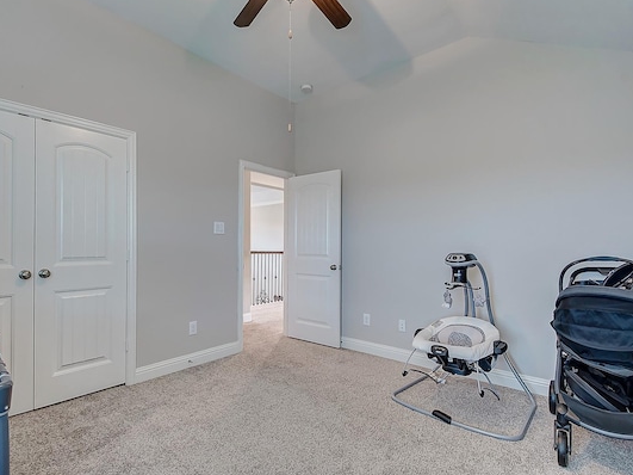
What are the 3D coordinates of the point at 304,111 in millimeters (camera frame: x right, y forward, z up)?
(-156, 4306, 1541)

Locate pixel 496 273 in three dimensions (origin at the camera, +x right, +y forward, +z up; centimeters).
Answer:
(150, 304, -30)

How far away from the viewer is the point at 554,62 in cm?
280

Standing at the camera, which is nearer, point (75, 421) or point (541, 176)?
point (75, 421)

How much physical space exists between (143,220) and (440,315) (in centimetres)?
275

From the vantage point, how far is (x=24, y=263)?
88.8 inches

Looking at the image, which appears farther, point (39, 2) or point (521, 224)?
point (521, 224)

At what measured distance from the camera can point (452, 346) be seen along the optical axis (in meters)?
2.39

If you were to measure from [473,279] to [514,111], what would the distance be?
1.43 metres

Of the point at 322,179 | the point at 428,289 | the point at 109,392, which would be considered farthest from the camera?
the point at 322,179

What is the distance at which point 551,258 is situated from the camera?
9.23 ft

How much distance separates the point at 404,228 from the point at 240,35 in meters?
2.30

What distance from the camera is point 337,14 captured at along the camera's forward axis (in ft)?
7.14

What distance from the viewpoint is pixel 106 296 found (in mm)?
2678

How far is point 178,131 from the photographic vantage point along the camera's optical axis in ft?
10.3

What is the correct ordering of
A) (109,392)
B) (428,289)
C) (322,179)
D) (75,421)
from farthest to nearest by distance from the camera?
(322,179) → (428,289) → (109,392) → (75,421)

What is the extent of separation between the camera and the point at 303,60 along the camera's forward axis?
340cm

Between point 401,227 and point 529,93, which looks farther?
point 401,227

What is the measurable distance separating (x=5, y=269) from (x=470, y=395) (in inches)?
134

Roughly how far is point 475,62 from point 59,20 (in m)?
3.28

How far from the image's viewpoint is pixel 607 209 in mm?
2630

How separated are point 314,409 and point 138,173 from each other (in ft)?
7.50

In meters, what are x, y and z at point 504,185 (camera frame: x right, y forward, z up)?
(1.55, 3.01, 0.43)
